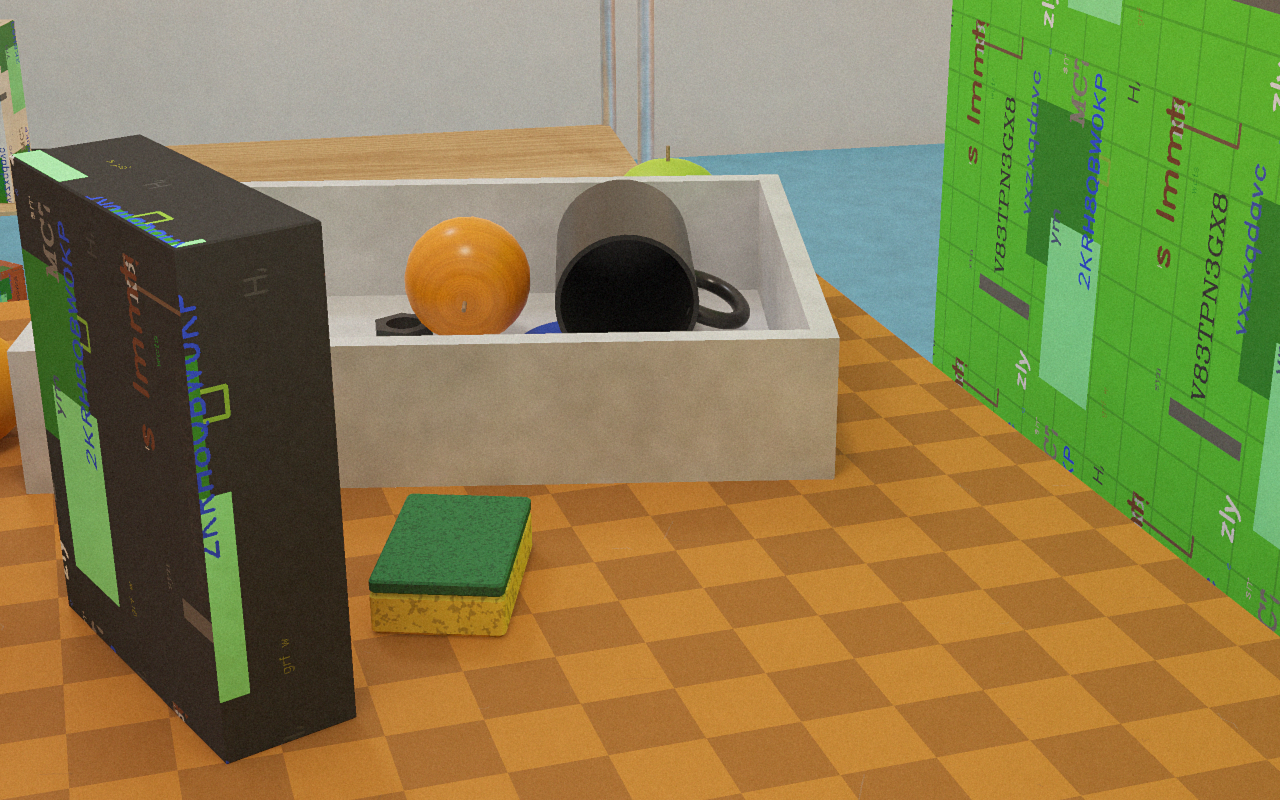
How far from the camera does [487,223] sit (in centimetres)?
107.7

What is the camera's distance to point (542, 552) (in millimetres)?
875

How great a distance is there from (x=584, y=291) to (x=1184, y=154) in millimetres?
361

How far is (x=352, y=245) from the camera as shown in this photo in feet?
3.917

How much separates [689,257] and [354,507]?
0.264 meters

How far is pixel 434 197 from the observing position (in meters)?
1.184

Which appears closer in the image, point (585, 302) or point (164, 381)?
point (164, 381)

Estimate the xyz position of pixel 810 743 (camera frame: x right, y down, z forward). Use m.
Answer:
(0.065, 0.131, 0.724)

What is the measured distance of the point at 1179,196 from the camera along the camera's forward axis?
1.096m

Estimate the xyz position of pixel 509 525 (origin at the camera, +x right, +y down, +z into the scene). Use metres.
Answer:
(-0.058, 0.056, 0.843)

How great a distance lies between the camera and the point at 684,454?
37.06 inches

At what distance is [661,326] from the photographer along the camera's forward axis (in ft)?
3.643

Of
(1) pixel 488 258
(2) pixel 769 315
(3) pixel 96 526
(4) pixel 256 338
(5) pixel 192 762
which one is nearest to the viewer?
(4) pixel 256 338

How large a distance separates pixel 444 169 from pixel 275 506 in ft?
5.554

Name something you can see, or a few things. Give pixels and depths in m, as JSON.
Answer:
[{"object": "mug", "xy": [633, 268], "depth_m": 1.162}]

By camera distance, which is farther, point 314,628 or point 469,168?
point 469,168

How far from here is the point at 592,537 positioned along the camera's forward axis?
0.889 meters

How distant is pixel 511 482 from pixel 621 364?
0.083 metres
